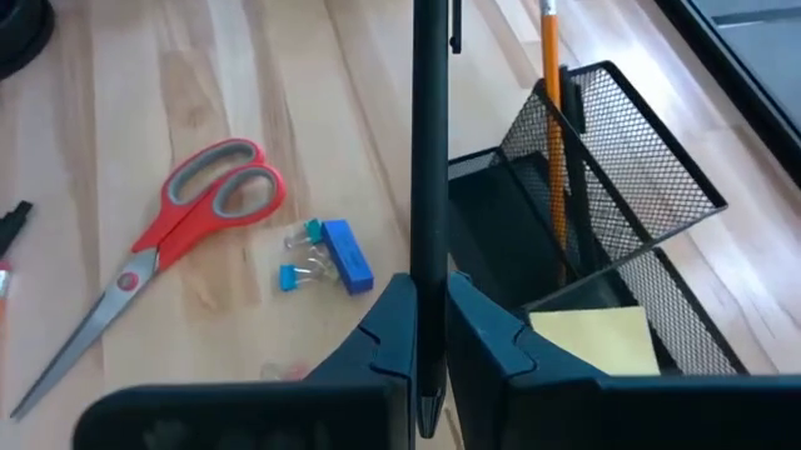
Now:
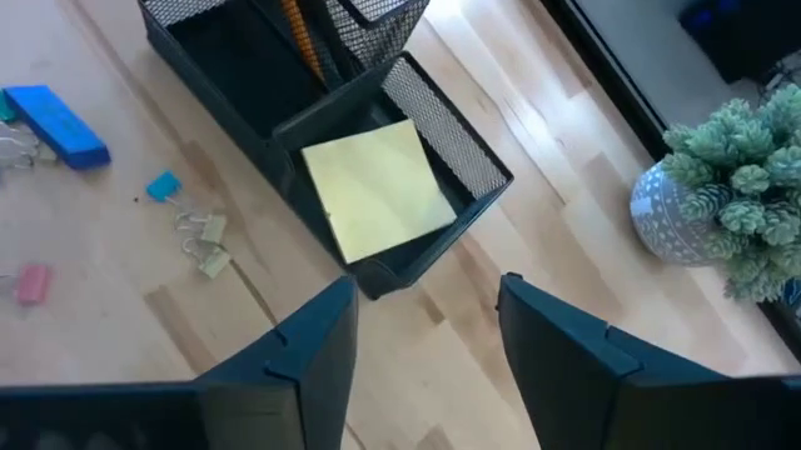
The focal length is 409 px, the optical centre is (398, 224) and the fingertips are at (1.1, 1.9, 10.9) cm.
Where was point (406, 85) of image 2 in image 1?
[647, 275]
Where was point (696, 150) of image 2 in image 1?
out of view
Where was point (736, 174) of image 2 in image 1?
out of view
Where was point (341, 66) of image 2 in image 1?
[582, 247]
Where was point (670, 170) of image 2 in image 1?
out of view
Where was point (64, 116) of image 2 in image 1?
[353, 249]
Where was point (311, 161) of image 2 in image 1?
[535, 324]
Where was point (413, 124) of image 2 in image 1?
[644, 312]
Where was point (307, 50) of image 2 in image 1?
[559, 231]
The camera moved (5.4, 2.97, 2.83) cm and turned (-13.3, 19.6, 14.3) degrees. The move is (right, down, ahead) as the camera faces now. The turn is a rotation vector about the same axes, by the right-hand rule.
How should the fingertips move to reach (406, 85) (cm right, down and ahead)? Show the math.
In image 1: (647, 275)
Lens distortion: small
Without the rotation = (647, 275) rotated by (13.3, -19.6, -14.3) degrees = (479, 140)
Shift in x = 479 - 406 = 73 px
Pixels from centre = 479 - 398 = 81 px
Depth = (focal length × move right - pixels from centre × move ahead) / shift = (409 × 5.4 - 81 × 2.83) / 73 = (2208.6 - 229.23) / 73 = 1979.37 / 73 = 27.1 cm
Right of the camera = (x - centre x) × depth / focal length = (406 - 398) × 27.1 / 409 = 0.5 cm
Down from the camera = (y - centre y) × depth / focal length = (85 - 224) × 27.1 / 409 = -9.2 cm
Offset = (right, down, depth) - fingertips = (0.5, -9.2, 27.1) - (1.1, 1.9, 10.9) = (-0.6, -11.1, 16.2) cm
Would the fingertips close on that exact spot? no
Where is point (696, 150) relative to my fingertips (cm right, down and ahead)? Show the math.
In image 1: out of view, so can't triangulate
Depth ≈ 27.3 cm
Right of the camera ≈ 20.2 cm
Down from the camera ≈ -5.0 cm
Offset = (right, down, depth) - fingertips = (20.2, -5.0, 27.3) - (1.1, 1.9, 10.9) = (19.1, -6.9, 16.4) cm
Would the fingertips close on that exact spot? no
